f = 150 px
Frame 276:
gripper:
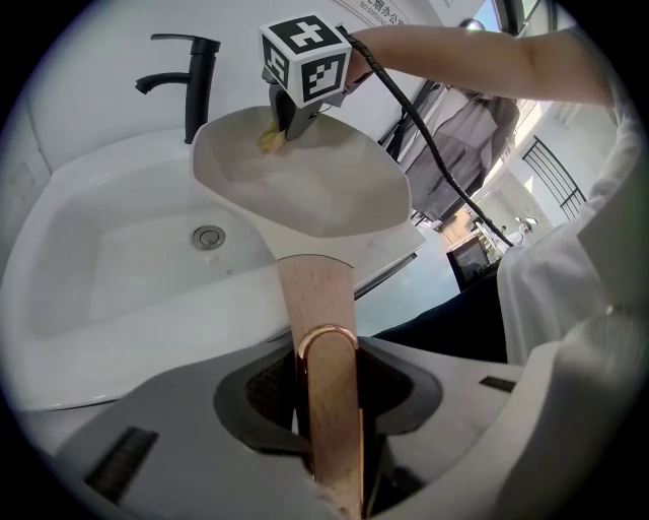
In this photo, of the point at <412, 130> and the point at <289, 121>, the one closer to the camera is the point at <289, 121>.
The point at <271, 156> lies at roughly 24.7 centimetres from the camera.
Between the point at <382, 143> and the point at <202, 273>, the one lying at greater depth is the point at <382, 143>.
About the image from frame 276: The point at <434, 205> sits 56.4 centimetres from the camera.
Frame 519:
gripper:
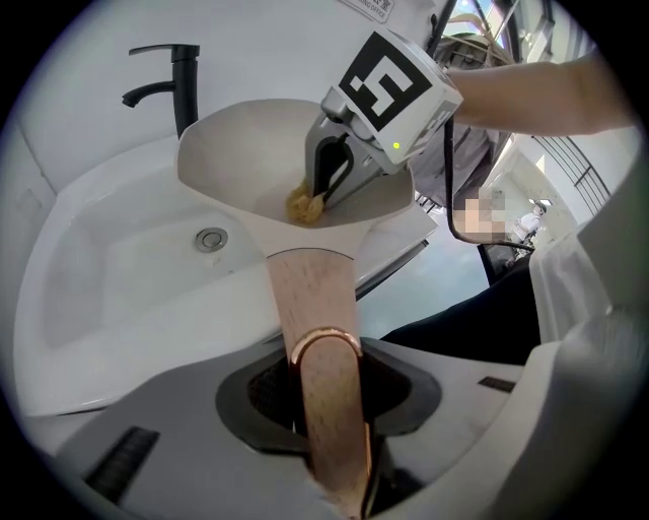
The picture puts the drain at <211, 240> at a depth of 24.3 centimetres.
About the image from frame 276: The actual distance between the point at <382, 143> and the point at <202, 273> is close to 65.7 centimetres.
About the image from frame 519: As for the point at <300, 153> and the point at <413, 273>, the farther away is the point at <413, 273>.
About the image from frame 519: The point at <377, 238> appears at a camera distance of 19.2 centimetres.
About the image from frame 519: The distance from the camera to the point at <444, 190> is 50.0 centimetres.
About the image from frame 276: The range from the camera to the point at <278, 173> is 25.6 centimetres.
